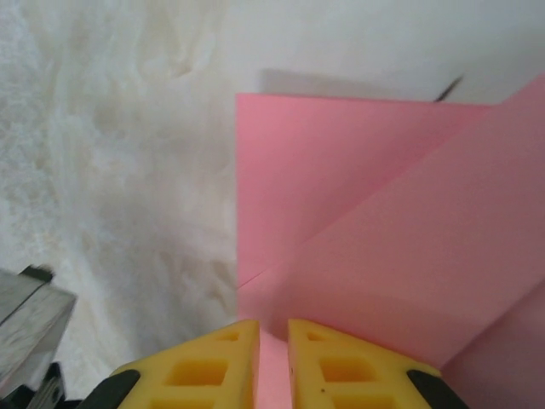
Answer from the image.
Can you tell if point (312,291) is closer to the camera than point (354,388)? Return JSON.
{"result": false}

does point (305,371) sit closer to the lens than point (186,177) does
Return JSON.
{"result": true}

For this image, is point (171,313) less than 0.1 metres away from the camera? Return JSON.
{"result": false}

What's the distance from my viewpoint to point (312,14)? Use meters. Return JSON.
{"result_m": 0.076}

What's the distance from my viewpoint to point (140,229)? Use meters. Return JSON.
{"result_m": 0.152}

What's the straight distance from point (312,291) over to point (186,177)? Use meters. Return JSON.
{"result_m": 0.064}

